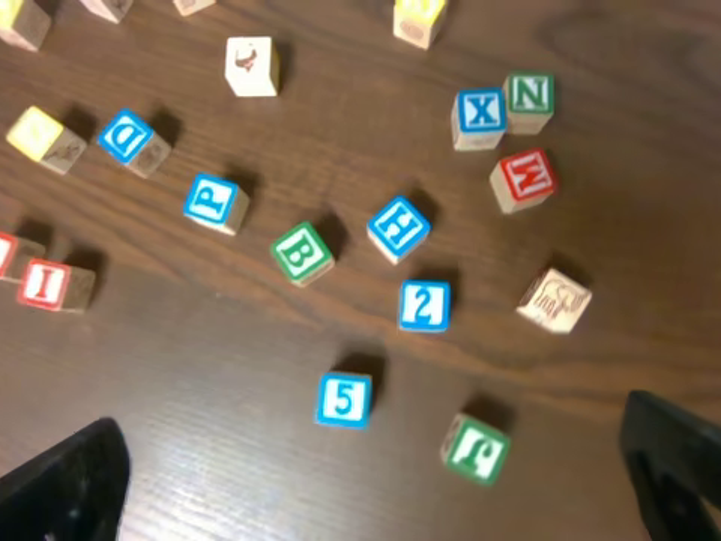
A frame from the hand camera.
the red-edged block at 521,178 width across	3.7 centimeters
width of the green block at 475,448 in scene	3.6 centimeters
farther from camera (the yellow block at 35,132 vs the green block at 475,448)	the yellow block
